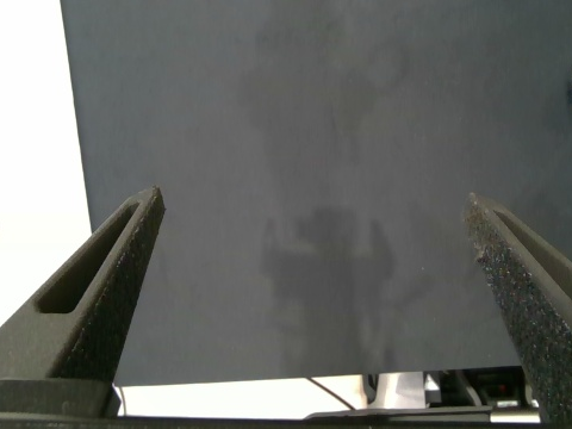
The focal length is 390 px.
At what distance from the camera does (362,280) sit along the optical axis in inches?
16.11

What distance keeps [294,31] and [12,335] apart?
0.40 meters

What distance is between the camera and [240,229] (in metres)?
0.42

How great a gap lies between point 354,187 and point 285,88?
5.00 inches

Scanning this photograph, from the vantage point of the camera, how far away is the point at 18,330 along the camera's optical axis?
2.73 inches

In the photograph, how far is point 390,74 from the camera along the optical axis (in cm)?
39.6

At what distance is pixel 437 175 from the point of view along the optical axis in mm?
396

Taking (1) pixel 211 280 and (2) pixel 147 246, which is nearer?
(2) pixel 147 246

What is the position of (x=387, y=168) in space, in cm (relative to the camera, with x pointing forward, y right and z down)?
(40.1, 10.5, -4.7)

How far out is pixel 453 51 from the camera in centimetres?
38.9

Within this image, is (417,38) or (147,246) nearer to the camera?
(147,246)

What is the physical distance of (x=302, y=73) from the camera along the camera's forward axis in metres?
0.40

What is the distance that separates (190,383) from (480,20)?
49.1 cm

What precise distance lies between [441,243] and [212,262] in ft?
0.80

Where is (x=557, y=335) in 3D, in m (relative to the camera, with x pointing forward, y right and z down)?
(0.080, 0.056, 0.025)

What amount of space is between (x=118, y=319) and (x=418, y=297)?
0.37 metres

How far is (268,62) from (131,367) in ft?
1.23

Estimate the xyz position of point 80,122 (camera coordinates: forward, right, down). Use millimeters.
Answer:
(433, -233, -105)

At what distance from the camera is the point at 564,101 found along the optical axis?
38.0 centimetres

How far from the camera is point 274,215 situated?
1.363 feet
